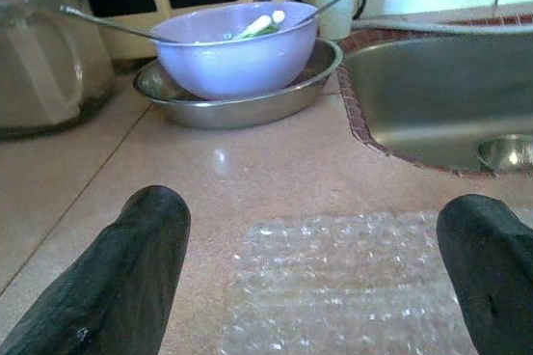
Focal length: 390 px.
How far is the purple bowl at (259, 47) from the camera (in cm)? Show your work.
Real size ≈ 12.6 cm
Endpoints: (161, 63), (315, 38)
Size in pixels = √((315 − 161)² + (63 − 38)²) = 156 px
Depth = focal length × real size ÷ size in pixels = 390 × 12.6 ÷ 156 = 31.5 cm
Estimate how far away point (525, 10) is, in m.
0.512
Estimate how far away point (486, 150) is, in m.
0.527
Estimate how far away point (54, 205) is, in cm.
25.2
